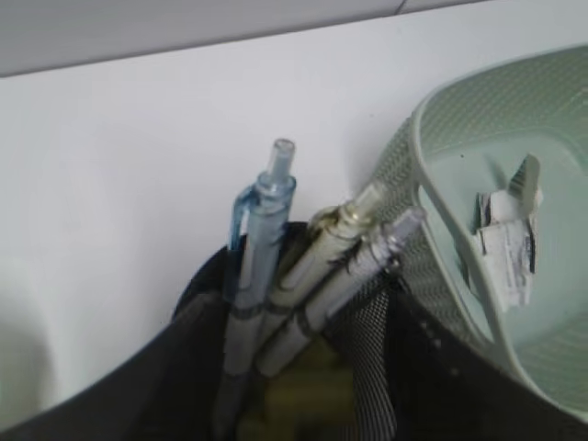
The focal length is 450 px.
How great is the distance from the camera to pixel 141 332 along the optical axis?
221mm

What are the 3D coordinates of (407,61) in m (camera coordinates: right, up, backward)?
(0.079, 0.100, -0.318)

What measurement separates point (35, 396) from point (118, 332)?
0.04 metres

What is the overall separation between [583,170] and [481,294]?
211 millimetres

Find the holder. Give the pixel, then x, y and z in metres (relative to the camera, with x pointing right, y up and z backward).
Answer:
(367, 368), at (0.026, -0.057, -0.157)

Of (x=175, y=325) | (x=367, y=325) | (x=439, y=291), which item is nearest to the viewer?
(x=175, y=325)

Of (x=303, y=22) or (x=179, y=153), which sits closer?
(x=179, y=153)

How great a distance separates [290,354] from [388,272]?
0.05 meters

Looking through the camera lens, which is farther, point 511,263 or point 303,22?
point 303,22

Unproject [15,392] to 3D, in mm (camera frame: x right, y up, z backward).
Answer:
(-123, -84, -200)

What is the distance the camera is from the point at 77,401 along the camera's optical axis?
0.07 meters

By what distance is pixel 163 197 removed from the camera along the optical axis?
24.4cm

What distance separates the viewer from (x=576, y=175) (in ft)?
1.04

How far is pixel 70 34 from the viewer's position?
23.3 cm

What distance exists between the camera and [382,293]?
15.6 centimetres

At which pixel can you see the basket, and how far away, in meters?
(478, 184), 0.295 meters

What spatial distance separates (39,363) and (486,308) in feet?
0.63

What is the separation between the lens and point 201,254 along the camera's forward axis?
0.24 m

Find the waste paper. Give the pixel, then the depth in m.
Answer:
(505, 243), 0.267 m

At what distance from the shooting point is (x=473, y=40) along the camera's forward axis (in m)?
0.34
